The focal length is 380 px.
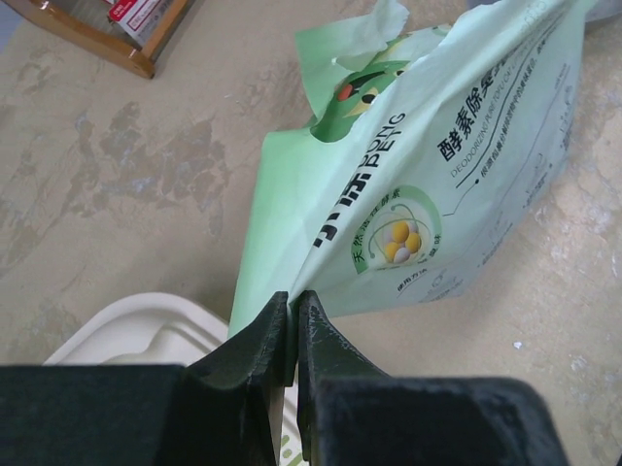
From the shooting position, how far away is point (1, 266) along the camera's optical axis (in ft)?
1.228

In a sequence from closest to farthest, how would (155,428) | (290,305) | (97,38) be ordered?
(155,428) → (290,305) → (97,38)

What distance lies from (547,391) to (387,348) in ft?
0.416

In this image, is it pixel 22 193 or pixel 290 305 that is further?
pixel 22 193

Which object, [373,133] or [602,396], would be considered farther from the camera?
[602,396]

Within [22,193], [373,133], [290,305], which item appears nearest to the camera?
[290,305]

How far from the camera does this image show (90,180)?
37.6cm

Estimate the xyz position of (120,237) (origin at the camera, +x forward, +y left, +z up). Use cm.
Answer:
(36.2, 18.9, -0.1)

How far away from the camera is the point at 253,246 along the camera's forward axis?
172mm

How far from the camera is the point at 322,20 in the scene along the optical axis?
0.369 metres

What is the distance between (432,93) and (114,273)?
326 millimetres

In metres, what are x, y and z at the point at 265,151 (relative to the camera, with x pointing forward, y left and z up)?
(0.189, 0.025, 0.042)

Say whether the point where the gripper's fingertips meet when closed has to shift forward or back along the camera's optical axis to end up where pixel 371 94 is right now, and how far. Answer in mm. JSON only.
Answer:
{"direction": "forward", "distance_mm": 65}

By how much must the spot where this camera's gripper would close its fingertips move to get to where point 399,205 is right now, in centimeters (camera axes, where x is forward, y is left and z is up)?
(1.1, -4.3, 3.8)

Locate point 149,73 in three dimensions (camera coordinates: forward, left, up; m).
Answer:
(0.372, 0.165, 0.162)

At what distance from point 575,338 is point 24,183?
531mm

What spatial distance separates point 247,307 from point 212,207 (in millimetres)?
211

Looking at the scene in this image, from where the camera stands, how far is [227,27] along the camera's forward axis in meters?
0.382

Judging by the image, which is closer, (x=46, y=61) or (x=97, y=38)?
(x=97, y=38)

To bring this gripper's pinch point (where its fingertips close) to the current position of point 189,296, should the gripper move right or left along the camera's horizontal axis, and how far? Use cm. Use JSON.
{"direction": "left", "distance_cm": 10.7}

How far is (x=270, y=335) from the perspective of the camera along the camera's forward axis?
99mm

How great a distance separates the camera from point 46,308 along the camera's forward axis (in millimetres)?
360

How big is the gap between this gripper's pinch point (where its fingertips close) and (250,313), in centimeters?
2.4

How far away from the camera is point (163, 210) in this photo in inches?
14.16

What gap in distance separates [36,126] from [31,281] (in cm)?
16.3

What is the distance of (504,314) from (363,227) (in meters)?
0.214

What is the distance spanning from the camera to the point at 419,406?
32mm
